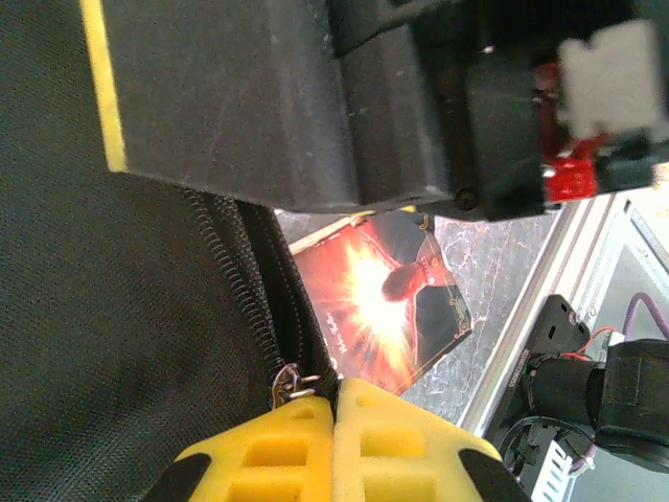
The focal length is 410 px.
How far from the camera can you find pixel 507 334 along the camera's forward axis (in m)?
0.400

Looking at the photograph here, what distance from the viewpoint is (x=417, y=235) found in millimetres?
340

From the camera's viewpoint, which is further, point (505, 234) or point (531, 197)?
point (505, 234)

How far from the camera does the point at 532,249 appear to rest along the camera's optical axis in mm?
438

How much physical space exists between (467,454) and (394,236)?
270 millimetres

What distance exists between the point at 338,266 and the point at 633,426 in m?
0.238

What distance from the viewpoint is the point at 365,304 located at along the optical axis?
1.018 ft

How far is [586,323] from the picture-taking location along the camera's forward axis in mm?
459

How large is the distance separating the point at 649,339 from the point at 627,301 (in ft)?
0.771

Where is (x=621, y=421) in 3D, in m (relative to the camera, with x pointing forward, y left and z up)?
(0.296, -0.212, -0.123)

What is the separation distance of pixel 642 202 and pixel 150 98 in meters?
0.657

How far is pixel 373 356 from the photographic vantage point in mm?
311

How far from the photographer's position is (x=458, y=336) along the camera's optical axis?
35.5 cm

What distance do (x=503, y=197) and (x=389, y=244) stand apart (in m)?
0.264

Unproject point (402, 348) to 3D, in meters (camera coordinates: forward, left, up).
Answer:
(0.325, -0.058, -0.076)

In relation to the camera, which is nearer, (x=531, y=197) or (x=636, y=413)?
(x=531, y=197)

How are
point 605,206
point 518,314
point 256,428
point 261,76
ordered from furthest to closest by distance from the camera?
point 605,206
point 518,314
point 256,428
point 261,76

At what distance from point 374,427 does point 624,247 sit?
589mm

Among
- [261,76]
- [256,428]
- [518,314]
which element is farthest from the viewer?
[518,314]

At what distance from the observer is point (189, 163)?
0.055m

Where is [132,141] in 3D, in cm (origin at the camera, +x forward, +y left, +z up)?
(5.9, 2.8, 1.6)

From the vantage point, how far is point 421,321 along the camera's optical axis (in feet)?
1.103

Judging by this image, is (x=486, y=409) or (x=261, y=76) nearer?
(x=261, y=76)
